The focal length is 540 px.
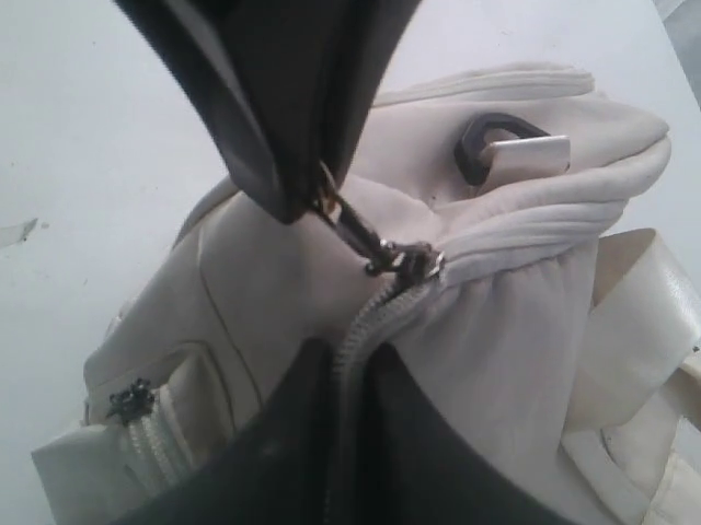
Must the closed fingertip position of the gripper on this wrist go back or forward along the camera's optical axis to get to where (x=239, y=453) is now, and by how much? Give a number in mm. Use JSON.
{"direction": "back", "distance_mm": 46}

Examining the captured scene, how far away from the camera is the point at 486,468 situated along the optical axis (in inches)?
2.89

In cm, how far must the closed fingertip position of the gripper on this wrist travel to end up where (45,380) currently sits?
22.2

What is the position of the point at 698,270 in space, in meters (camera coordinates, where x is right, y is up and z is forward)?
(0.331, -0.029, 0.518)

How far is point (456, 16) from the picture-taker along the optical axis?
21.72 inches

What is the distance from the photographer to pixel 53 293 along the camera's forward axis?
29.6 cm

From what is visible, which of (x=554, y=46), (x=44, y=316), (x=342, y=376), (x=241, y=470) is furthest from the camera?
(x=554, y=46)

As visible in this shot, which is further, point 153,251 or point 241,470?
point 153,251

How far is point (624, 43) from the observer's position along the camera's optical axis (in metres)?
0.664

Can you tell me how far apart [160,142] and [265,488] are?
0.333 m

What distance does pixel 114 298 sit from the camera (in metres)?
0.305

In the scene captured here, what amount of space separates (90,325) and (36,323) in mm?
26

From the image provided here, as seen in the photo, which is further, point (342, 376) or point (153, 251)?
point (153, 251)

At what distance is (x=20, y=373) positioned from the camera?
27.4 cm

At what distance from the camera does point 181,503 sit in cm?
6.1

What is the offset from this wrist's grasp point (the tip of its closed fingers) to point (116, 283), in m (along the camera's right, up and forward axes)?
(-0.132, 0.007, 0.189)

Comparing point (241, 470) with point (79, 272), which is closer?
point (241, 470)

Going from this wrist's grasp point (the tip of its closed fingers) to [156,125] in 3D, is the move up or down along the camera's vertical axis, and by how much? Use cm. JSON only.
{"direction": "up", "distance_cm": 11.0}

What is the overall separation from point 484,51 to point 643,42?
0.911 ft

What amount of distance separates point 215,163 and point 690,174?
20.09 inches

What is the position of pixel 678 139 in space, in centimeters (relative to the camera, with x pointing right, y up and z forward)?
(37.0, 11.4, 61.2)

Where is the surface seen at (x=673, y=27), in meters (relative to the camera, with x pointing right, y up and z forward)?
(0.458, 0.302, 0.771)

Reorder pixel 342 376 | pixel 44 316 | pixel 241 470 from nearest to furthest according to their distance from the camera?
1. pixel 241 470
2. pixel 342 376
3. pixel 44 316

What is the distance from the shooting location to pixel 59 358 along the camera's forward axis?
0.928 ft

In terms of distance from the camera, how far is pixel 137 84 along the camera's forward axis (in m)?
0.375

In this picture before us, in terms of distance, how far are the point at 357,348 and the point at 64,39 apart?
360mm

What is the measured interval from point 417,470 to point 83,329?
0.882 ft
